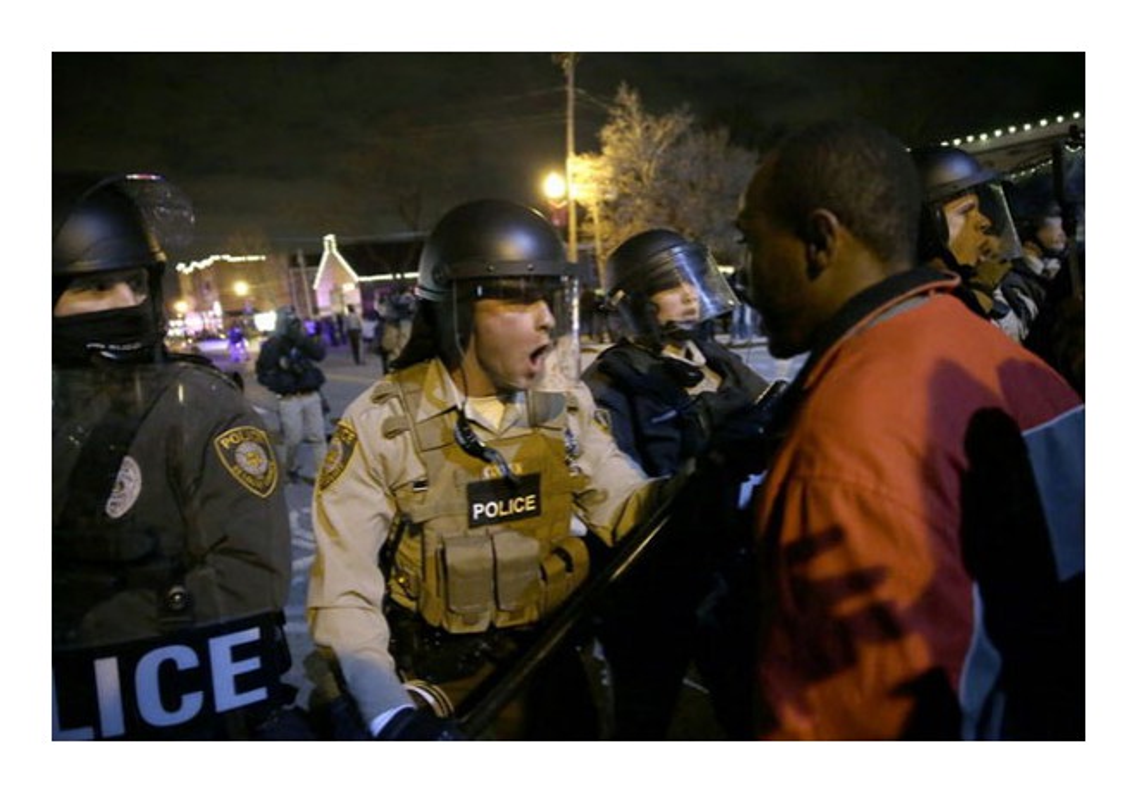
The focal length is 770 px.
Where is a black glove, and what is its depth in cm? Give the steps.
Location: (419, 728)
Edge pixels: (385, 726), (464, 735)
Size in the image = √((464 − 385)² + (735 − 726)²) = 80 px
Physical size ≈ 12.1 cm
Depth = focal length × physical size / size in the image = 770 × 12.1 / 80 = 116.5 cm
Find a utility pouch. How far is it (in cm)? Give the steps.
Location: (467, 583)
Edge pixels: (467, 536), (469, 631)
Size in the image = √((469 − 467)² + (631 − 536)²) = 95 px
Physical size ≈ 16.9 cm
Depth = focal length × physical size / size in the image = 770 × 16.9 / 95 = 137.0 cm
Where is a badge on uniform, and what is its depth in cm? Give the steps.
Location: (503, 500)
Edge pixels: (469, 507), (540, 493)
Size in the image = √((540 − 469)² + (507 − 493)²) = 72 px
Physical size ≈ 13.3 cm
Depth = focal length × physical size / size in the image = 770 × 13.3 / 72 = 142.2 cm
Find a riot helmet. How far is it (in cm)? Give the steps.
Location: (111, 261)
Edge pixels: (97, 357), (126, 174)
Size in the image = √((126 − 97)² + (357 − 174)²) = 185 px
Physical size ≈ 31.6 cm
Depth = focal length × physical size / size in the image = 770 × 31.6 / 185 = 131.5 cm
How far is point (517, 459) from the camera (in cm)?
145.2
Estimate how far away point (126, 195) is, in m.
1.371
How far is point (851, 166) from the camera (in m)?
1.000
